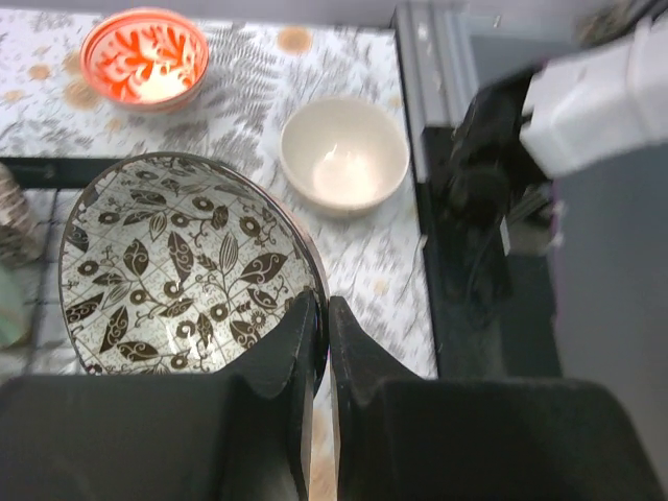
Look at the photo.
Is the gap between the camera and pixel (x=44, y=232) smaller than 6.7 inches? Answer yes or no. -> no
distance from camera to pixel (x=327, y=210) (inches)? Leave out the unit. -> 14.5
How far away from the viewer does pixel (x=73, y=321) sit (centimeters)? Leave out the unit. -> 17.6
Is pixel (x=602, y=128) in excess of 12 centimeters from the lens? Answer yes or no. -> yes
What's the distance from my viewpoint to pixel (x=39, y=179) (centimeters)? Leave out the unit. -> 33.8
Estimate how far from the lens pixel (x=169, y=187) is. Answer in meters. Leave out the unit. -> 0.167
